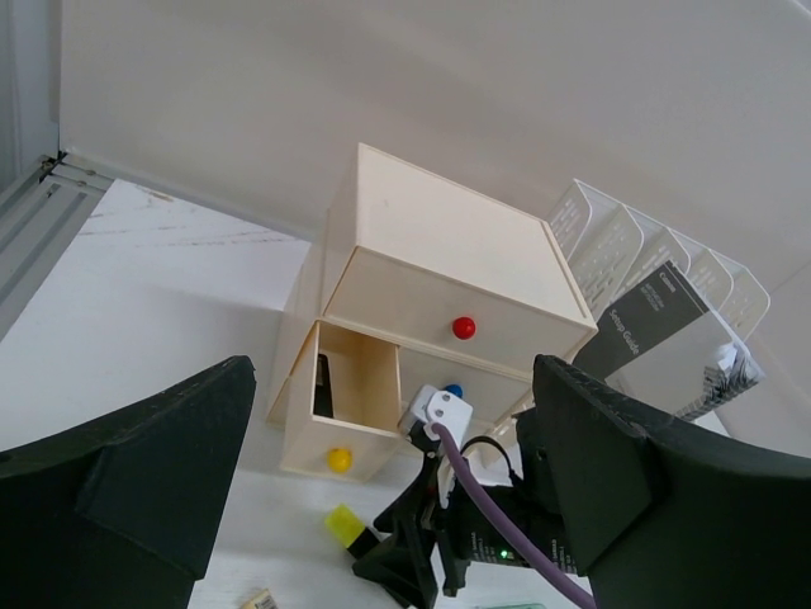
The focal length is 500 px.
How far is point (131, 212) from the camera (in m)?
0.612
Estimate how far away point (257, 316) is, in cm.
58.9
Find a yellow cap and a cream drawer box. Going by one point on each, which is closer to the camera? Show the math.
Yellow cap: pixel (345, 525), depth ≈ 44.6 cm
Cream drawer box: pixel (423, 254), depth ≈ 38.5 cm
Comparison: 38.5 < 44.6
Closer to the camera: cream drawer box
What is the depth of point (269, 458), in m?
0.472
